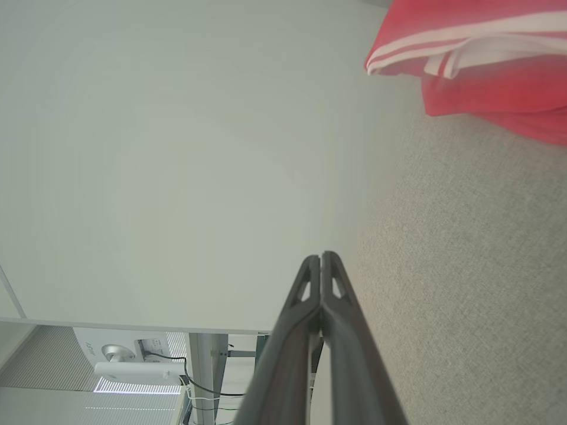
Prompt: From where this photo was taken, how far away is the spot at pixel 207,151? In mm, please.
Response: around 663mm

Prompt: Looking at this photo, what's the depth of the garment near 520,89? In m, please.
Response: around 0.125m

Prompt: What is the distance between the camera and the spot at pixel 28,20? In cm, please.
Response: around 50.4cm

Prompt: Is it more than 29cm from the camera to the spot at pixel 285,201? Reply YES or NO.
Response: YES

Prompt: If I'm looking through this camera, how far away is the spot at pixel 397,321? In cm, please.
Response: around 25.1cm

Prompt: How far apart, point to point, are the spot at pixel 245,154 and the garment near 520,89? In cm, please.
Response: around 59.1cm

